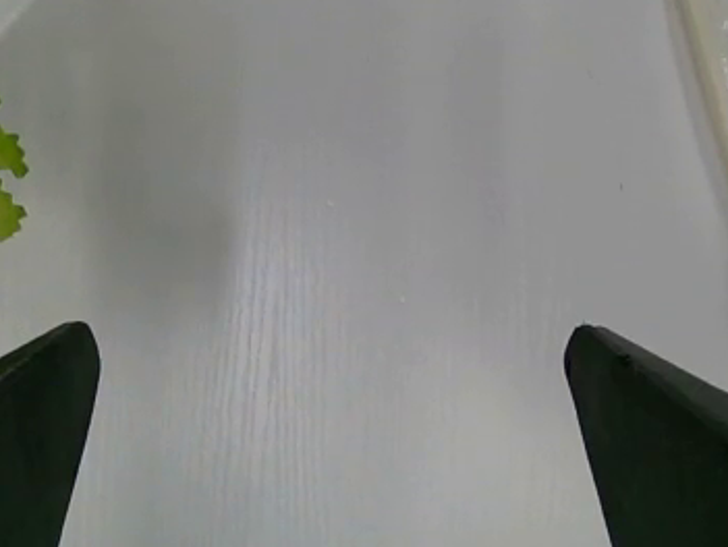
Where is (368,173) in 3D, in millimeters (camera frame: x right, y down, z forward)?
(2, -40, 317)

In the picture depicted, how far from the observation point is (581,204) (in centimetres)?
34.9

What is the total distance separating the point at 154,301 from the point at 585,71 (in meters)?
0.203

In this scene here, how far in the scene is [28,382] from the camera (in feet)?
0.381

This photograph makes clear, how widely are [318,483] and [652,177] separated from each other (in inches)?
7.74

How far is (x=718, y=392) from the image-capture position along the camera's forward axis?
0.367ft

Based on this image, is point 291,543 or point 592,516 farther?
point 592,516

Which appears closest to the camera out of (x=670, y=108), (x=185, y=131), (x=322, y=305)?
(x=185, y=131)

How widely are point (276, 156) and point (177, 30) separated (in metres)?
0.058

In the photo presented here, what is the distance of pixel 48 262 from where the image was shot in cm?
28.3

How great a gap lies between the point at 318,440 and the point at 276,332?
1.85 inches

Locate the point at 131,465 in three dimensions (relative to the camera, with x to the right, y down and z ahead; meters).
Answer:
(-0.086, 0.071, 0.300)

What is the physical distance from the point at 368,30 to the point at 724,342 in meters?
0.221

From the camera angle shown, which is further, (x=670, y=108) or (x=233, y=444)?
(x=670, y=108)

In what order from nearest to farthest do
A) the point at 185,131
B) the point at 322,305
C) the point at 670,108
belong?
1. the point at 185,131
2. the point at 322,305
3. the point at 670,108

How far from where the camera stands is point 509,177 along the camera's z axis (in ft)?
1.106

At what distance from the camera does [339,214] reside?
315 mm

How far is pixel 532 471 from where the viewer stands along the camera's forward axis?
0.355 meters

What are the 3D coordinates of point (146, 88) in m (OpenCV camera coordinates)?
(-0.078, -0.067, 0.287)

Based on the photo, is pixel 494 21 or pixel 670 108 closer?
pixel 494 21

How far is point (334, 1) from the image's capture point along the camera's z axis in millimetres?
306

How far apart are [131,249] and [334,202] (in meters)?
0.079

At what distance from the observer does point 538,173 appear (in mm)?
341
